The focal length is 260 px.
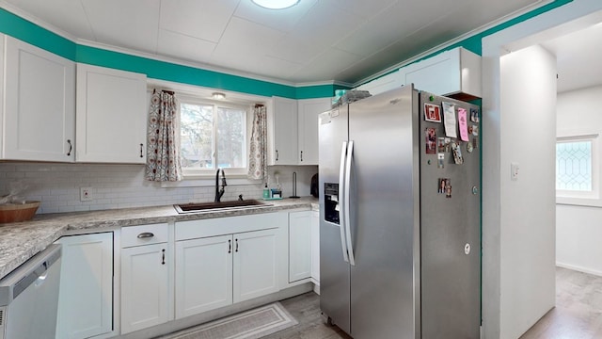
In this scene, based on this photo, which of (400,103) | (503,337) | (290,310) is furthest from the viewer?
(290,310)

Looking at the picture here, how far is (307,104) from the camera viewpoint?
10.2 feet

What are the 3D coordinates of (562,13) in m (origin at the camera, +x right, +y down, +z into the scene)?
(1.55, -0.92, 1.52)

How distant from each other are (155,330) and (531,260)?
10.1ft

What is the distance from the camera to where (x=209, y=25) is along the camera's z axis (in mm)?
1881

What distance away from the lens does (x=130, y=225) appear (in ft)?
6.12

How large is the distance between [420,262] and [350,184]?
0.64 meters

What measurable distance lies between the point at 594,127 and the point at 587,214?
1093 mm

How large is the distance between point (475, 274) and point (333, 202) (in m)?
1.11

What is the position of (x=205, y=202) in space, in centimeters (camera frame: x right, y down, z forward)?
(-101, 35, 272)

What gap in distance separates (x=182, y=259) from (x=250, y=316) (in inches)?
31.7

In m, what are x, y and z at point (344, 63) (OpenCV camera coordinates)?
(0.44, -1.07, 2.58)

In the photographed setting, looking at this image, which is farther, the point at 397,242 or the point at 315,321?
the point at 315,321

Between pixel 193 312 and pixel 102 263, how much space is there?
0.78 meters

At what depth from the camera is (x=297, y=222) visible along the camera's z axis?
2605 mm

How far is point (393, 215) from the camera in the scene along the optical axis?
5.01 feet

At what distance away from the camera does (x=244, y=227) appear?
2.32 metres

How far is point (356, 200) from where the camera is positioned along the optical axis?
1.78 m

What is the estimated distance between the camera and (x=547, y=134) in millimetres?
2262

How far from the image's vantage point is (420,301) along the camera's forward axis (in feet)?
4.75

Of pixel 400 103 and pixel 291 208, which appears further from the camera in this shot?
pixel 291 208

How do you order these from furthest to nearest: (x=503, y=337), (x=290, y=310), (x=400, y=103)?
(x=290, y=310)
(x=503, y=337)
(x=400, y=103)
